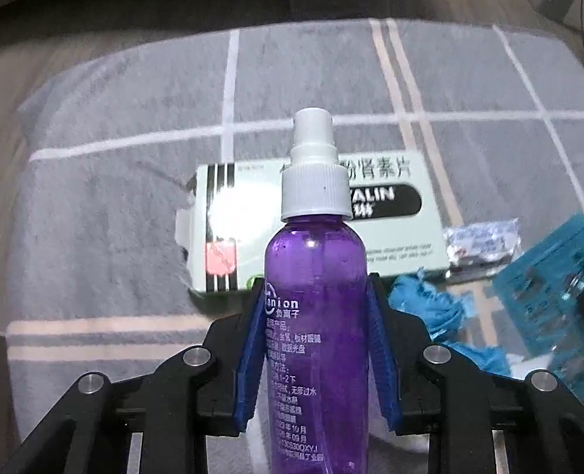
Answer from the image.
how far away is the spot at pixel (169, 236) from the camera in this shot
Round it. about 8 in
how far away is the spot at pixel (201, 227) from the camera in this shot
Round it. about 7 in
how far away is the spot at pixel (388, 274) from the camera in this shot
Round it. about 7 in
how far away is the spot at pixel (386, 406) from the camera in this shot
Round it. about 3 in
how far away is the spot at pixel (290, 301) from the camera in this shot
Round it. about 4 in
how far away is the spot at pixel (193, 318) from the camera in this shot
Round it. about 7 in
